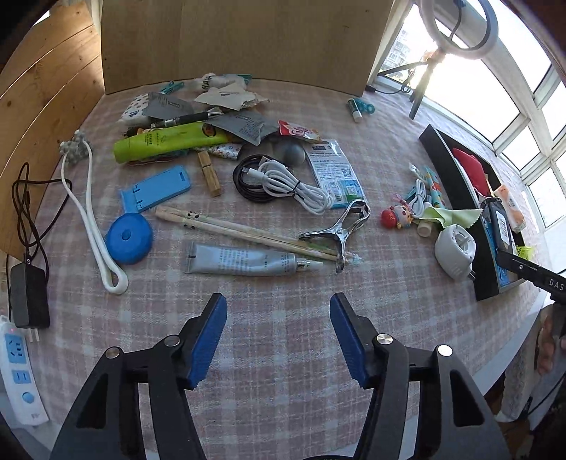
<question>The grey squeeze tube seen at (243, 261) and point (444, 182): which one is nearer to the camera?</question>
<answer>the grey squeeze tube seen at (243, 261)</answer>
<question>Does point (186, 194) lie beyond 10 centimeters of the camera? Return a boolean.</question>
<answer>true</answer>
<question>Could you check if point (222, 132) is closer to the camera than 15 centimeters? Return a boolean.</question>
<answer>false</answer>
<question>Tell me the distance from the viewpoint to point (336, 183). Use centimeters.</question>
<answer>23.1 centimeters</answer>
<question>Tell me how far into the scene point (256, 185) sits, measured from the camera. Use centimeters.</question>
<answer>20.6 centimeters</answer>
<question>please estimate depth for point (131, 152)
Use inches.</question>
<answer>6.9 inches</answer>
